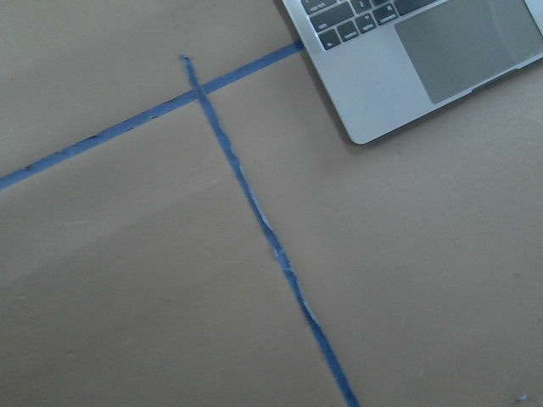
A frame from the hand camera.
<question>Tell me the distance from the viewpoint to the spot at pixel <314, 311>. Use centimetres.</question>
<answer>Approximately 35.1cm</answer>
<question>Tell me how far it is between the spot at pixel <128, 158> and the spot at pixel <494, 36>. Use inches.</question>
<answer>Approximately 14.4in</answer>
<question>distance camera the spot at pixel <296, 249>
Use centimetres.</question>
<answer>Approximately 35.5cm</answer>
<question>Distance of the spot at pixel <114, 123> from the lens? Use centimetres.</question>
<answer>Approximately 35.2cm</answer>
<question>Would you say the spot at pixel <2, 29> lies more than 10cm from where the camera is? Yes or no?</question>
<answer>Yes</answer>
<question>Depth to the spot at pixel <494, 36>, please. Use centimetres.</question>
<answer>Approximately 38.2cm</answer>
